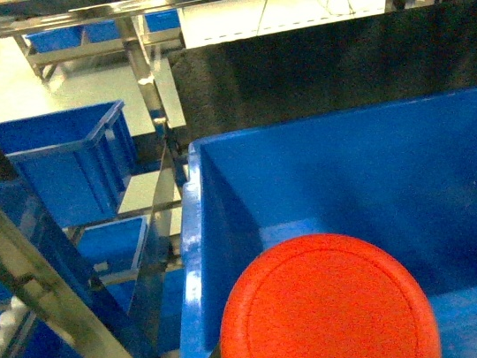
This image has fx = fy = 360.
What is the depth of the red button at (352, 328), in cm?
6.5
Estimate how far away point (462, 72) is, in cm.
51.2
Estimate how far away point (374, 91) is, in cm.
50.1
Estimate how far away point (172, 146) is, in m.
0.962
